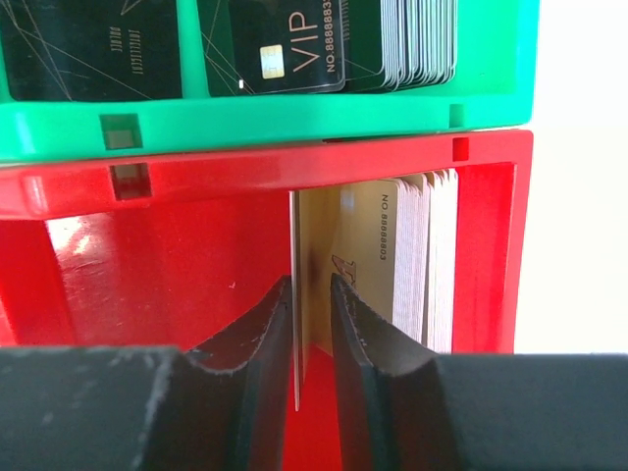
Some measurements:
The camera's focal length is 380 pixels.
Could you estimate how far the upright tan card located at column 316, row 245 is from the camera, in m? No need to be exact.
0.17 meters.
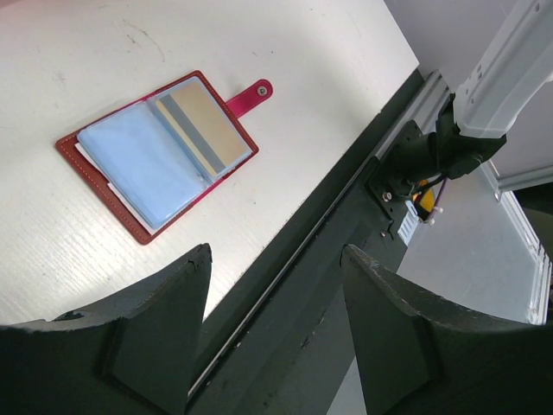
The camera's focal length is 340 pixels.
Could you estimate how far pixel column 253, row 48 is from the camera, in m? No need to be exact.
0.40 meters.
